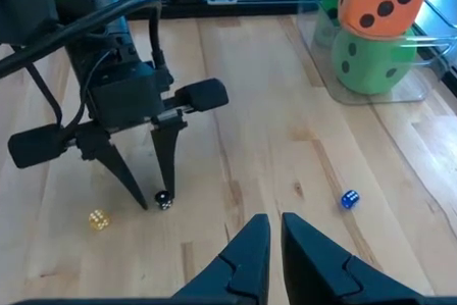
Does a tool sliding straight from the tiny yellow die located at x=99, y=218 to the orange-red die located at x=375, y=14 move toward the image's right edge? yes
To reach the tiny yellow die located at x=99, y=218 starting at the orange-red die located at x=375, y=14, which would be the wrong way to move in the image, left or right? right
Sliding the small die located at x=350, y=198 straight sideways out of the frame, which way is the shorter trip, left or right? right
